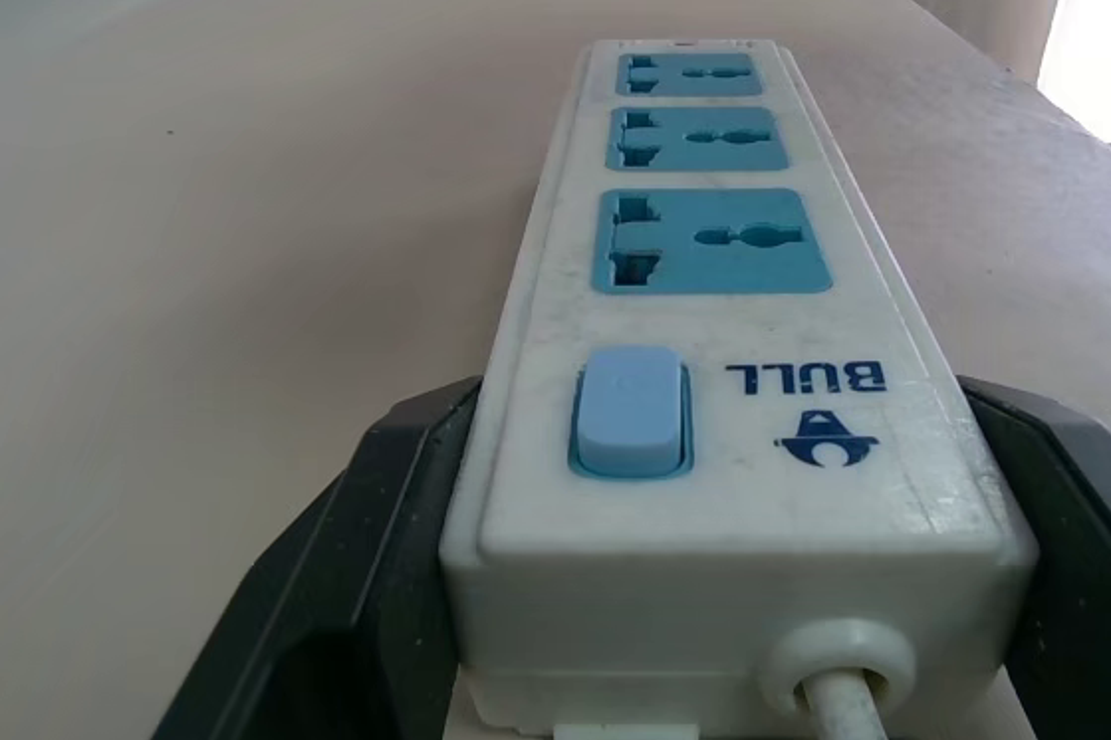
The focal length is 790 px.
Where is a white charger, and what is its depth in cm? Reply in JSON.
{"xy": [735, 506], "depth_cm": 7.3}
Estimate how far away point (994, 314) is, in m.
0.159
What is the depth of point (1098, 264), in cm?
17.6
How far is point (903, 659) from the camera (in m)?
0.077
